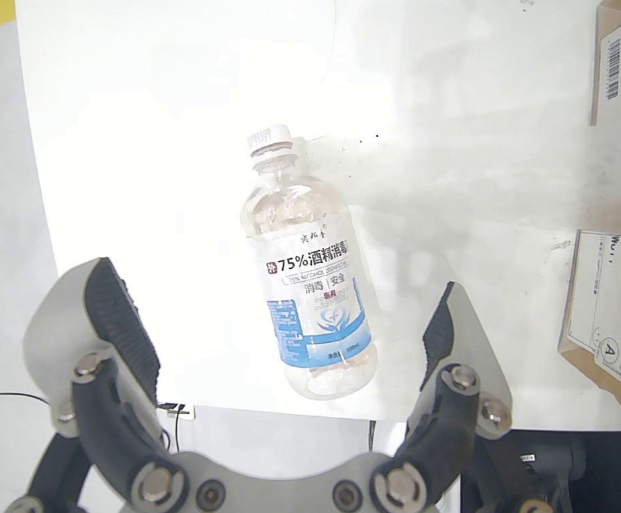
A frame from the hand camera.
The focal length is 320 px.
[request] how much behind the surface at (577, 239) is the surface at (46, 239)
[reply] 748 mm
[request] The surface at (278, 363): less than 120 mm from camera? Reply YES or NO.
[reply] NO
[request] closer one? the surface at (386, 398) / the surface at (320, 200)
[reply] the surface at (320, 200)
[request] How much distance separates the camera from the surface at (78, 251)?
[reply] 282 mm
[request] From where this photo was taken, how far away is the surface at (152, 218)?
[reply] 266 mm
